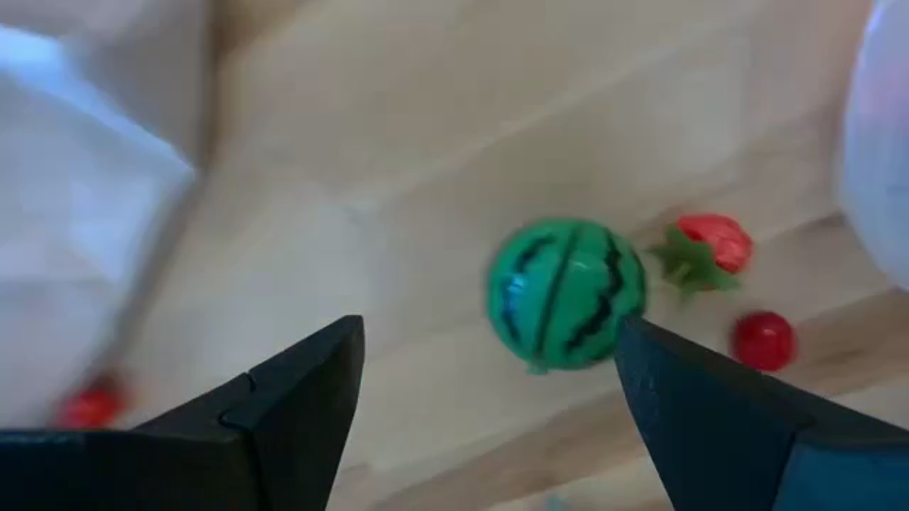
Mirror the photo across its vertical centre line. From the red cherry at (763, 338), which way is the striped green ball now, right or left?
right
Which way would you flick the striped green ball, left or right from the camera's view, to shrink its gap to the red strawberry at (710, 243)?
right
